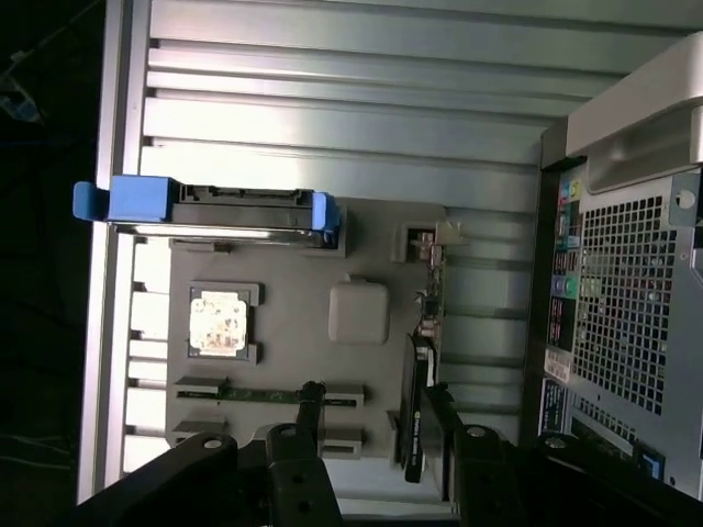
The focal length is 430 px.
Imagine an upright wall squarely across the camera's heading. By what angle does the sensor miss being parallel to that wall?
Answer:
89°.
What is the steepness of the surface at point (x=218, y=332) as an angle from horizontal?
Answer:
2°.
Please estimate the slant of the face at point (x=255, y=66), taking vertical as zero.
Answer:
90°.
